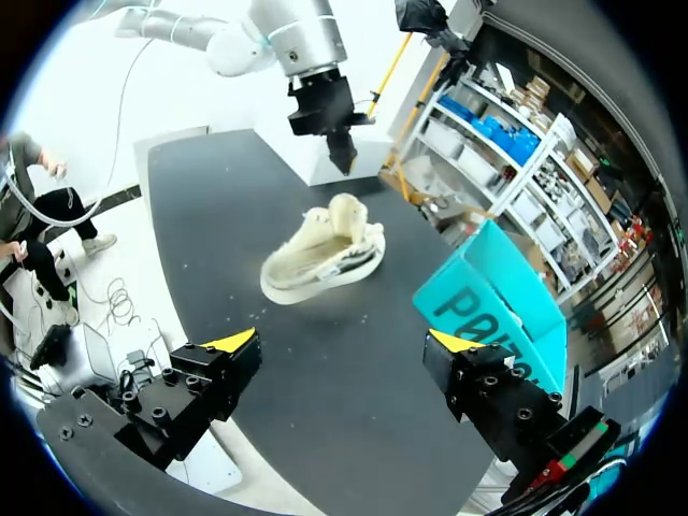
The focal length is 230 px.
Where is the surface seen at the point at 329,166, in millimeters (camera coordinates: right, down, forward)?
(-41, -229, 555)

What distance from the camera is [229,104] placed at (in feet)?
3.612

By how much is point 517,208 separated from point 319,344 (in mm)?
2187

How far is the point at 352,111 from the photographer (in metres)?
0.300

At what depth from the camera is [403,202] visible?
2.281 feet

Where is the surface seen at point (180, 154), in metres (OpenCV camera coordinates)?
(-0.474, -0.289, 0.477)

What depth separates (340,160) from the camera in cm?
36.6

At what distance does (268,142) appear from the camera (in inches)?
25.15

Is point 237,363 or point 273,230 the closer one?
point 237,363

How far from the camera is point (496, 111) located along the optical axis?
1.706 meters

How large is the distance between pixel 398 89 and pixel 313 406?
243.5 cm

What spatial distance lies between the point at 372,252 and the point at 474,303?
20.9 centimetres

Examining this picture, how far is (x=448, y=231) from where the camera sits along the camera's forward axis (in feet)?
6.147

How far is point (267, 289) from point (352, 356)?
167mm

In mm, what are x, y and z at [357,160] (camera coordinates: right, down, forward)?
(34, -270, 613)

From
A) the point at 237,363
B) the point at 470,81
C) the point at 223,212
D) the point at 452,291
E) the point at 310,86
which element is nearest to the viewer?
the point at 237,363

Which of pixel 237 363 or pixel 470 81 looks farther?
pixel 470 81

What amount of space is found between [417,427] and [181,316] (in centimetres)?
41.1

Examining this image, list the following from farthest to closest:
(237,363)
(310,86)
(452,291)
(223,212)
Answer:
(223,212), (452,291), (310,86), (237,363)

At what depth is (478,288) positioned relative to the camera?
328mm

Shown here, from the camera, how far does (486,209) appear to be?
2036mm

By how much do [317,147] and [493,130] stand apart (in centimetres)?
206.2

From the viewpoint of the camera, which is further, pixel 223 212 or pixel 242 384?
pixel 223 212
